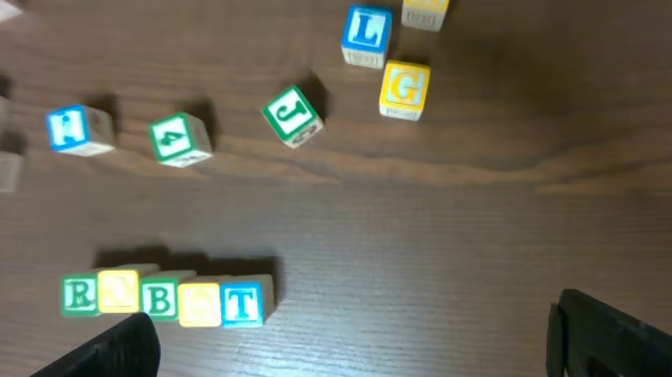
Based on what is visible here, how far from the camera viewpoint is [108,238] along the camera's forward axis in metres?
0.316

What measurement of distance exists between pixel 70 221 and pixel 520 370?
36.6 centimetres

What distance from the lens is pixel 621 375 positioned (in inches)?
2.79

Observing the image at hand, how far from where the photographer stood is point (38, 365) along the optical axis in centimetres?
31.9

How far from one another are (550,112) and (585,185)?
2.28 inches

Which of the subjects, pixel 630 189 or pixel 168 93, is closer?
pixel 630 189

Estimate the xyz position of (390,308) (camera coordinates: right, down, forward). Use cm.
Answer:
(4.1, 8.9, 28.8)

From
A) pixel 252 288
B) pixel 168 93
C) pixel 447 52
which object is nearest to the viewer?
pixel 252 288

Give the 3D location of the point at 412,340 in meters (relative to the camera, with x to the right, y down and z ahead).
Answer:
(0.056, 0.111, 0.285)

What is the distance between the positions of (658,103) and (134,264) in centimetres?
41.1

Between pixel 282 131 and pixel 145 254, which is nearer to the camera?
pixel 282 131

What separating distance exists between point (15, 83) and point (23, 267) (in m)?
0.154

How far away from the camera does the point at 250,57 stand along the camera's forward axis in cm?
30.9

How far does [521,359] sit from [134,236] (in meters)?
0.308

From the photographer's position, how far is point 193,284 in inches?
10.77

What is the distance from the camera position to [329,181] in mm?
298

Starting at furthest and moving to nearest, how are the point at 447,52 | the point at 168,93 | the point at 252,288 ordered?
the point at 168,93 > the point at 447,52 > the point at 252,288

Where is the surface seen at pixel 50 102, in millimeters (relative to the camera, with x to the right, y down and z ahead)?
(-237, -72, 327)

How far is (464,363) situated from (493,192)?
0.126 m

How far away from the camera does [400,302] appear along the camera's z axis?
287mm

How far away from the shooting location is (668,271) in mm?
268

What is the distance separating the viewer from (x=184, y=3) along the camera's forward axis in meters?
0.317

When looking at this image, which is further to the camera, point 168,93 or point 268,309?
point 168,93
